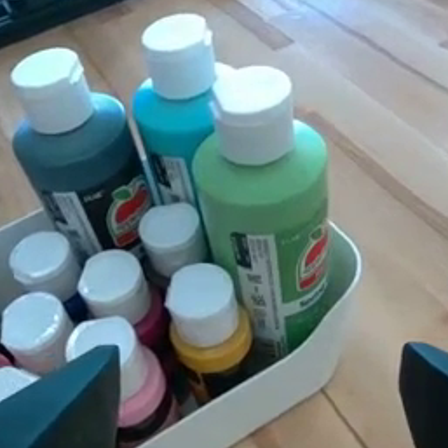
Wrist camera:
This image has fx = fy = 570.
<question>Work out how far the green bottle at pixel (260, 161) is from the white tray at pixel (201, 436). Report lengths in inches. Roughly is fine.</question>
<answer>Estimated: 5in.</answer>
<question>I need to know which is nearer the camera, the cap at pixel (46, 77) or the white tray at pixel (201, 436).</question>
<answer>The cap is closest.</answer>
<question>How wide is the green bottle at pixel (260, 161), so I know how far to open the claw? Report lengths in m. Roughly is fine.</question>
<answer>I'd put it at 0.05m.</answer>
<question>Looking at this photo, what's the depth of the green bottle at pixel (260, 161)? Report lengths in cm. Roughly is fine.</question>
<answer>Depth: 19cm.</answer>
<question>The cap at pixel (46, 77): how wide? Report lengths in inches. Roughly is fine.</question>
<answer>About 1in, judging by the image.</answer>
